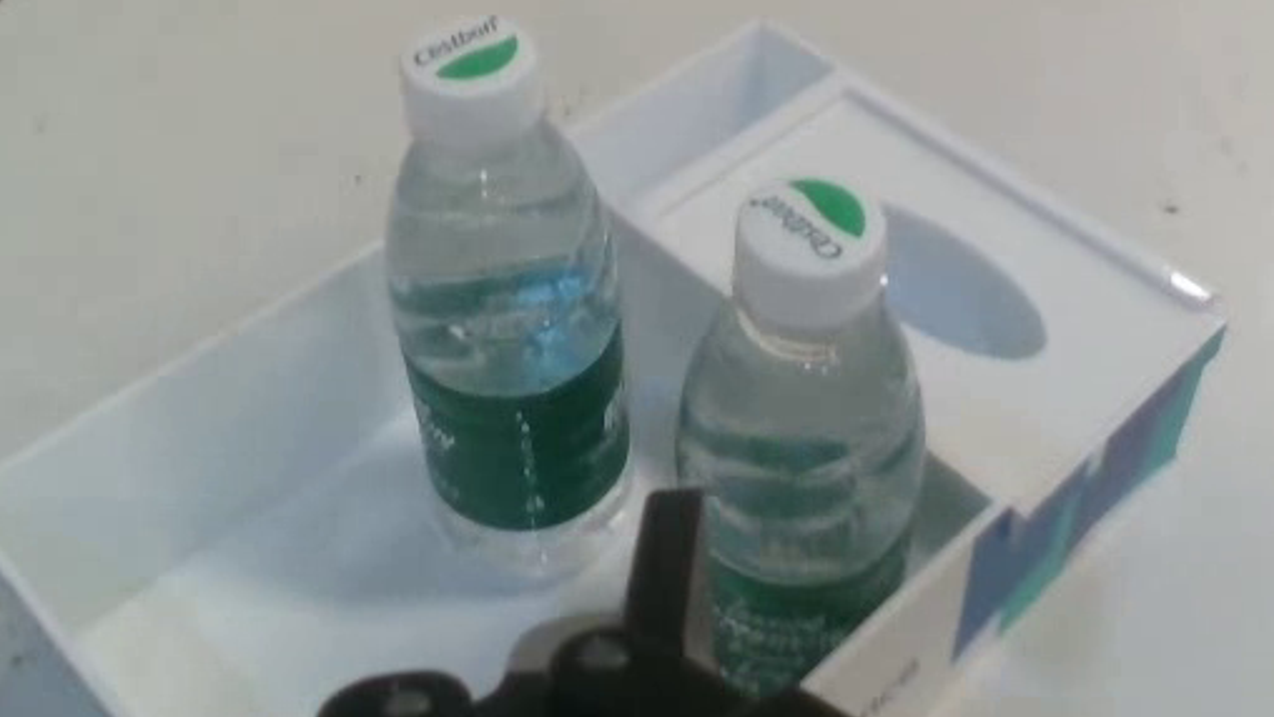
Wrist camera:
**Question:** Does the bottle at (801,437) stretch wider than 0.03 m? True or false?
**Answer:** True

